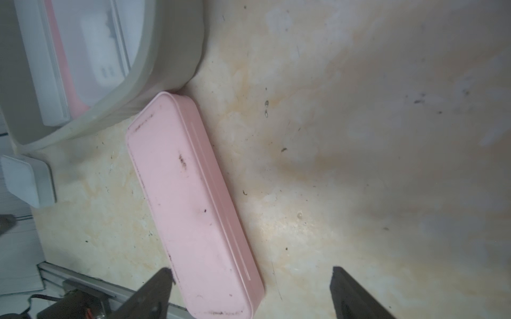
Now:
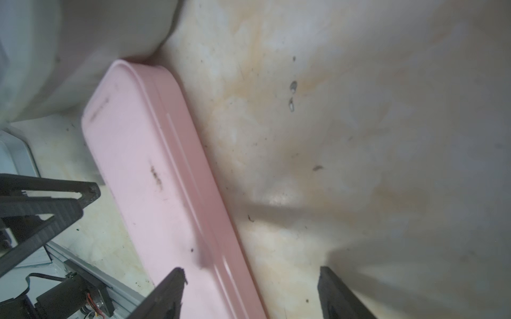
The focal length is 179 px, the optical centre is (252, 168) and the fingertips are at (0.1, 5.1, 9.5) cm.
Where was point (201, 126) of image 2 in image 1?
[210, 132]
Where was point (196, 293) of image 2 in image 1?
[207, 245]
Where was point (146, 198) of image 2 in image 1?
[172, 179]
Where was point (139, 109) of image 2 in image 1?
[174, 119]
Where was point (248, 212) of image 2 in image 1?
[243, 187]
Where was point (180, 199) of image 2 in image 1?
[199, 174]
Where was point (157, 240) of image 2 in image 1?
[177, 212]
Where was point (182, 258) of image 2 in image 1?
[197, 219]
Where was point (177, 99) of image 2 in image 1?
[196, 114]
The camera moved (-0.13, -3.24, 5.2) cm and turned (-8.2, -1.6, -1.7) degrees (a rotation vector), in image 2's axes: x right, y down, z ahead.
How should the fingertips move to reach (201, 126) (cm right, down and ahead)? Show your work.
Same point in image 1: (210, 132)
Lens distortion: small, but non-square pixels can throw off triangulation
Estimated depth: about 11.0 cm
Right of the camera: about -3.1 cm
Down from the camera: about -2.4 cm
Offset = (right, down, depth) - fingertips = (-3.1, -2.4, 11.0) - (0.1, 5.1, 9.5) = (-3.2, -7.5, 1.5) cm
Would the fingertips close on that exact spot? no
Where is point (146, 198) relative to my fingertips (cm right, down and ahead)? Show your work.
Same point in image 1: (172, 179)
Lens distortion: small
Corrected for the turn = (172, 179) rotated by (8.2, 1.6, 1.7) degrees = (178, 151)
Parallax in y = 151 - 198 = -47 px
Pixels from centre = 151 - 168 = -17 px
Depth = (focal length * move down - pixels from centre * move ahead) / parallax = (179 * (-3.24) - (-17) * 5.2) / (-47) = (-579.96 - (-88.4)) / (-47) = -491.56 / (-47) = 10.5 cm
Right of the camera: about -6.2 cm
Down from the camera: about 1.6 cm
Offset = (right, down, depth) - fingertips = (-6.2, 1.6, 10.5) - (0.1, 5.1, 9.5) = (-6.3, -3.5, 1.0) cm
Would the fingertips close on that exact spot? no
